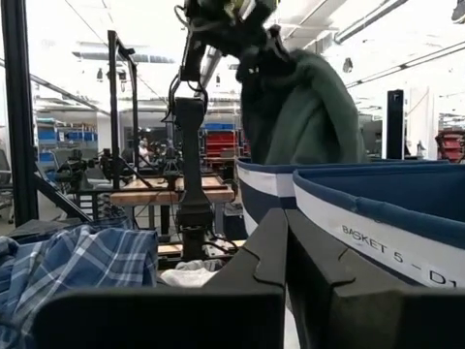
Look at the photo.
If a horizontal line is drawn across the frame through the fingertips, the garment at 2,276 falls below it.
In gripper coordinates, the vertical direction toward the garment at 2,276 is down.
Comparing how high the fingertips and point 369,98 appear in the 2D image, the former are lower.
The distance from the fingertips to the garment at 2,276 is 0.278 m.
